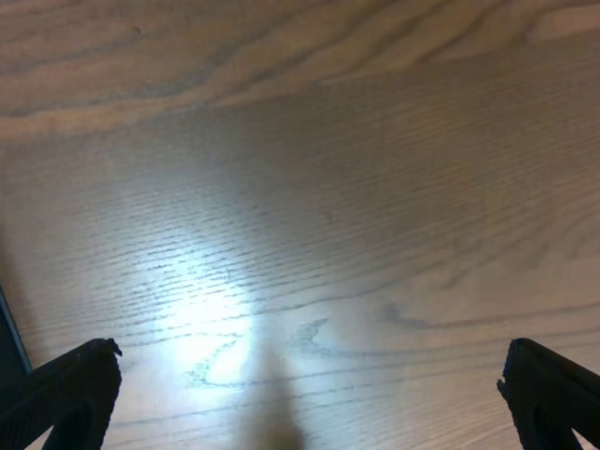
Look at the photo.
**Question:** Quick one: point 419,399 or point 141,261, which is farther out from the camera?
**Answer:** point 419,399

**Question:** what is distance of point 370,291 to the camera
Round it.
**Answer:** around 33 centimeters

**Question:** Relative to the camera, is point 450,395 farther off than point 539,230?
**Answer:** yes

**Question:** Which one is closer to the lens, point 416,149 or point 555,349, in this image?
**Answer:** point 416,149

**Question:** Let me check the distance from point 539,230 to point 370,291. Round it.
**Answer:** around 15 centimeters

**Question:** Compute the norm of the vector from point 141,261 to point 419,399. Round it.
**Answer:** around 28 centimeters

